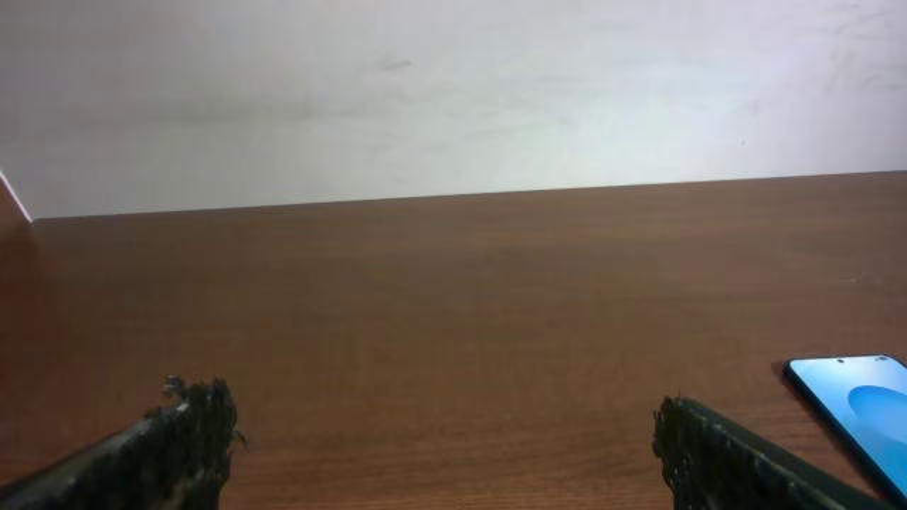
From the jaws, how far left or right is the phone at (x=852, y=387)?
(A) right 26.9 cm
(B) left 26.9 cm
=> (A)
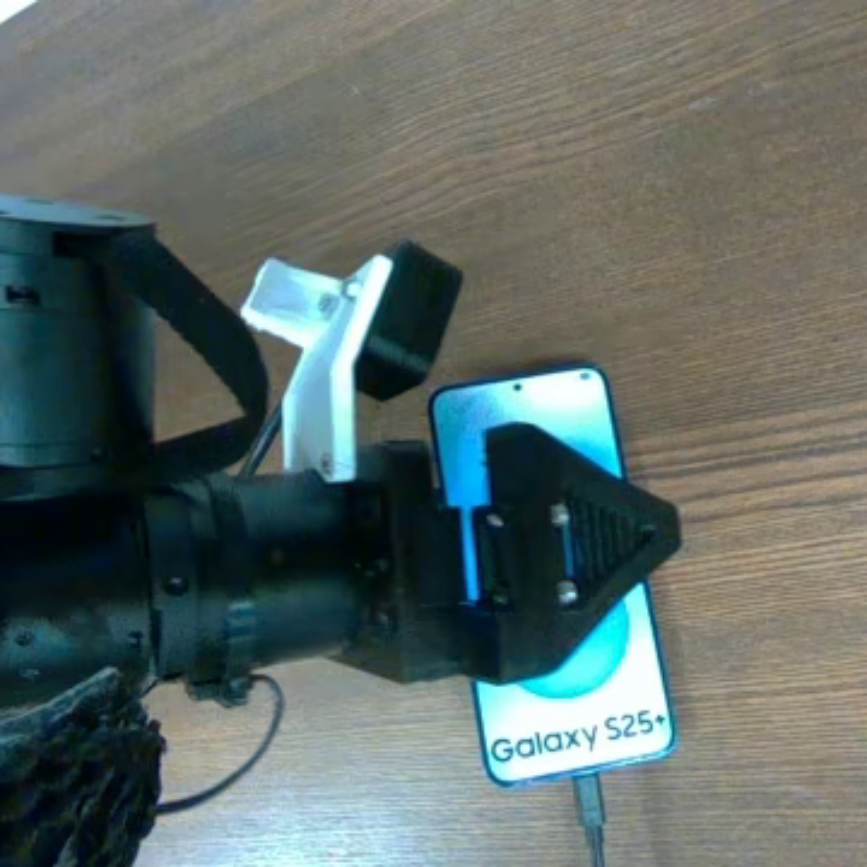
From the jaws, how far left or right is the phone at (x=579, y=721)?
=> right 1.9 cm
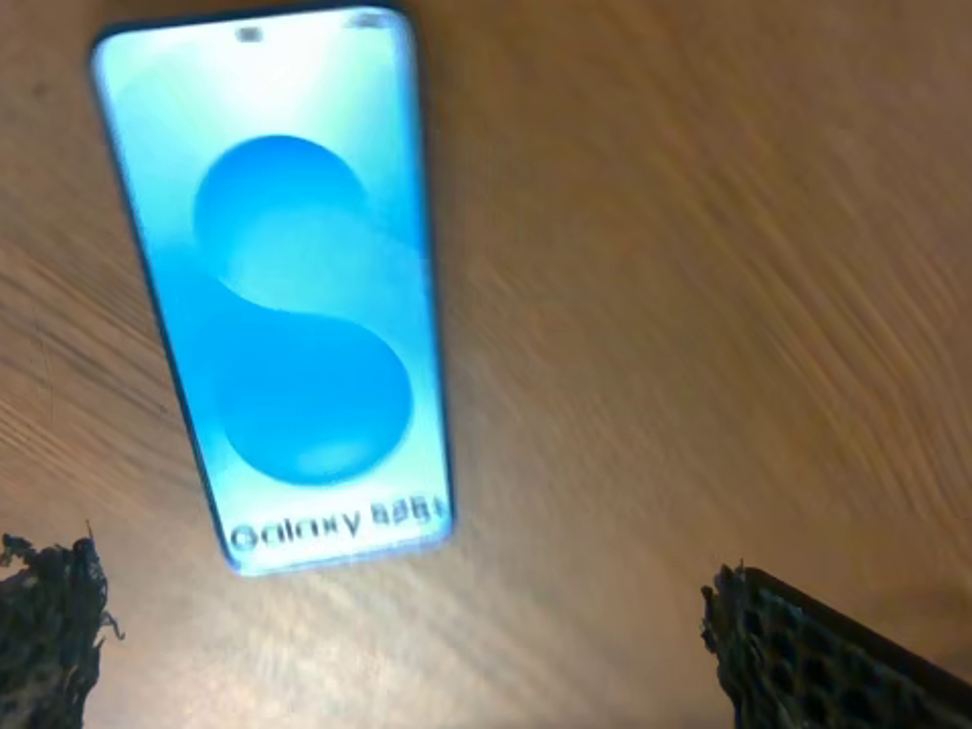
From the jaws, how far left or right is the phone at (x=264, y=114)?
(A) left 3.6 cm
(B) right 3.6 cm
=> (A)
